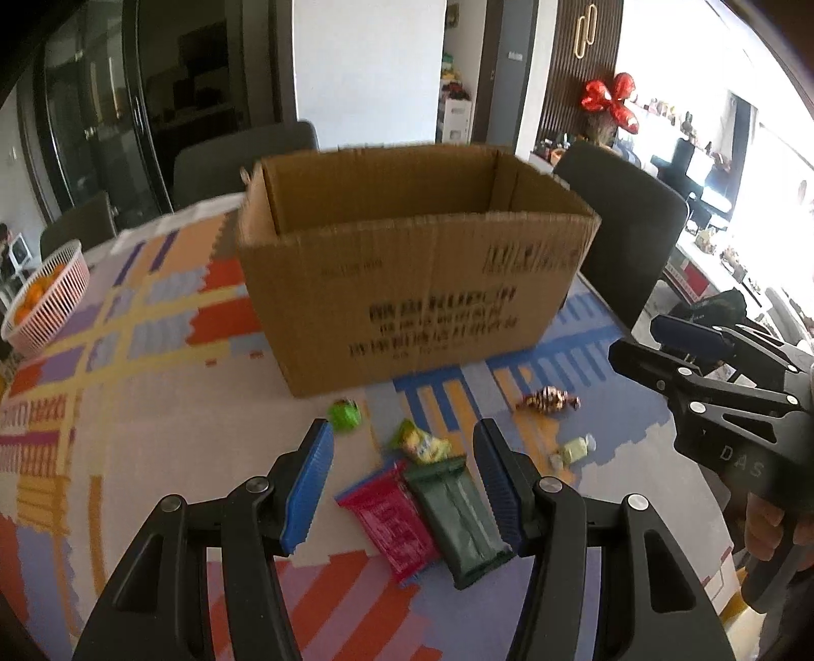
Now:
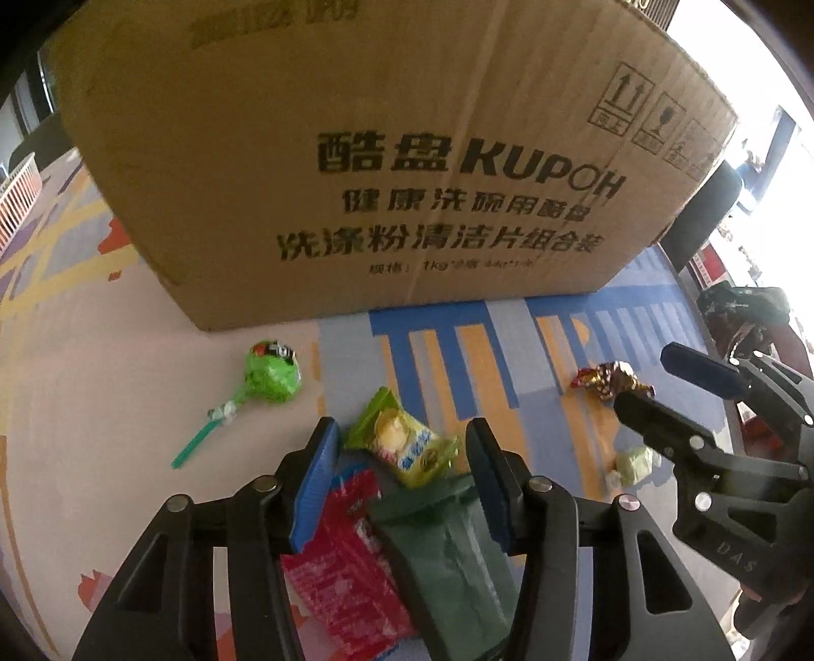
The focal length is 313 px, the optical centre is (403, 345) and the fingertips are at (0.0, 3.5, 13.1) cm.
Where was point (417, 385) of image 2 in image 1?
[423, 415]
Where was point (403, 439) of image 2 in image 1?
[418, 441]
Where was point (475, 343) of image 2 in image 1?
[455, 390]
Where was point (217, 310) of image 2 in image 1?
[312, 385]
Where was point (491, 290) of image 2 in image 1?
[461, 358]
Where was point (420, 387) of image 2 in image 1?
[425, 416]
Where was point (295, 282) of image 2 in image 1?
[355, 367]
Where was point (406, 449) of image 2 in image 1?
[420, 446]
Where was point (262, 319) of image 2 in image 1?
[336, 387]
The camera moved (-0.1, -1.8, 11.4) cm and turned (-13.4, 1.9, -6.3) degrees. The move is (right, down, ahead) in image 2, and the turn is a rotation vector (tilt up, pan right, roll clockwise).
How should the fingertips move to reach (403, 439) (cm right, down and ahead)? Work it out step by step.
In image 1: (418, 441)
Lens distortion: small
Corrected for the turn = (418, 441) rotated by (13.4, -1.9, 6.3) degrees = (401, 366)
Shift in y = 366 - 439 = -73 px
Pixels from centre = 366 - 345 = 21 px
Depth = (focal length * move down - pixels from centre * move ahead) / shift = (313 * (-1.8) - 21 * 11.4) / (-73) = (-563.4 - 239.4) / (-73) = -802.8 / (-73) = 11.0 cm
Right of the camera = (x - centre x) * depth / focal length = (403 - 403) * 11.0 / 313 = 0.0 cm
Down from the camera = (y - centre y) * depth / focal length = (439 - 345) * 11.0 / 313 = 3.3 cm
Offset = (right, down, depth) - fingertips = (0.0, 3.3, 11.0) - (0.0, 3.5, 13.1) = (0.0, -0.2, -2.1) cm
Between the fingers? yes
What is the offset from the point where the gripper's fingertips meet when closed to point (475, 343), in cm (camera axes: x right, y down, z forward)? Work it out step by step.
In image 1: (455, 390)
Lens distortion: small
Corrected for the turn = (455, 390) rotated by (13.4, -1.9, 6.3) degrees = (443, 321)
Shift in x = 443 - 475 = -32 px
Pixels from centre = 443 - 403 = 40 px
Depth = (focal length * move right - pixels from centre * move ahead) / shift = (313 * (-0.1) - 40 * 11.4) / (-32) = (-31.3 - 456) / (-32) = -487.3 / (-32) = 15.2 cm
Right of the camera = (x - centre x) * depth / focal length = (475 - 403) * 15.2 / 313 = 3.5 cm
Down from the camera = (y - centre y) * depth / focal length = (343 - 345) * 15.2 / 313 = -0.1 cm
Offset = (right, down, depth) - fingertips = (3.5, -0.1, 15.2) - (0.0, 3.5, 13.1) = (3.5, -3.6, 2.1) cm
Between the fingers? no
